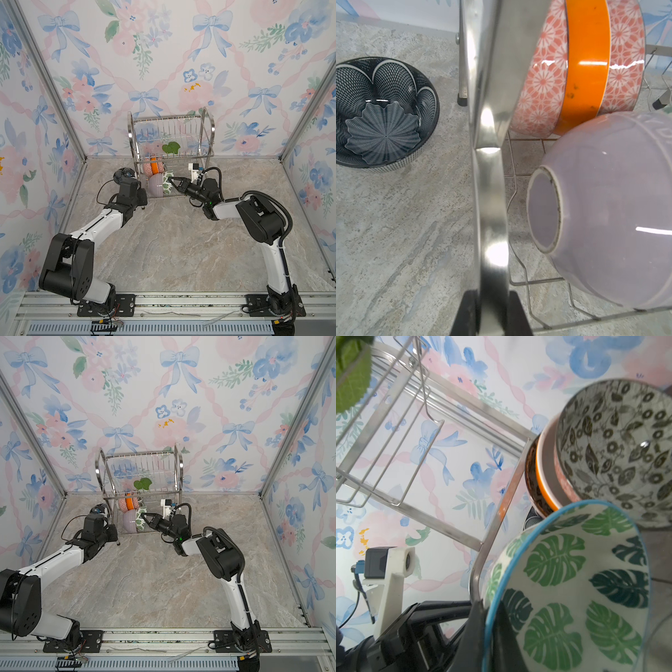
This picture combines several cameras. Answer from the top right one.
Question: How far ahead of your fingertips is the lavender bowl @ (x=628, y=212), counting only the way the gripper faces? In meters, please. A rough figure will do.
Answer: 0.02 m

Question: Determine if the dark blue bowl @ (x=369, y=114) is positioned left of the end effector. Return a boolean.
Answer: true

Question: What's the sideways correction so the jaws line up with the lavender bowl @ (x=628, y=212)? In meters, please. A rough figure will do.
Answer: 0.06 m to the right

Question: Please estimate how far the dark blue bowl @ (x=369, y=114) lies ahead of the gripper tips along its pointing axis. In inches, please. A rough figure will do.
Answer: 7 in

